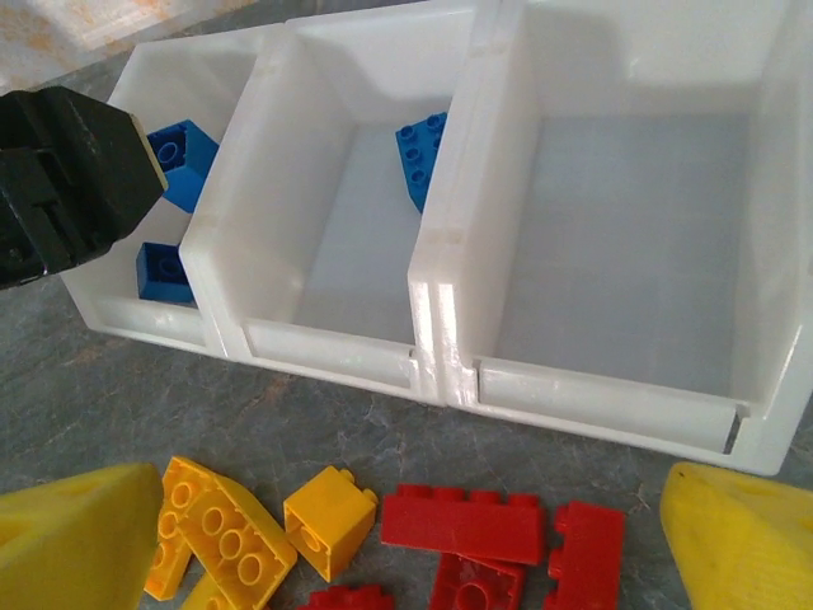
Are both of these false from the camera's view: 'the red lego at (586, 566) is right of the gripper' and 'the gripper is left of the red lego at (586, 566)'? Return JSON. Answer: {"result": "no"}
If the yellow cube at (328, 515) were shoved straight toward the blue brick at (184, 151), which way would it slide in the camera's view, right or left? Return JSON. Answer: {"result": "left"}
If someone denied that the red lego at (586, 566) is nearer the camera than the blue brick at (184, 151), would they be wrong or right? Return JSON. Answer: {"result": "wrong"}
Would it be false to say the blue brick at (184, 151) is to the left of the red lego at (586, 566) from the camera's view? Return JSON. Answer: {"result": "no"}
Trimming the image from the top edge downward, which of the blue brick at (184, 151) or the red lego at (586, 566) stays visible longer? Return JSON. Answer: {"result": "the red lego"}
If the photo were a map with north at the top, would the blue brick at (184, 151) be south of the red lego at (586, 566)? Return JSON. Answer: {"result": "no"}
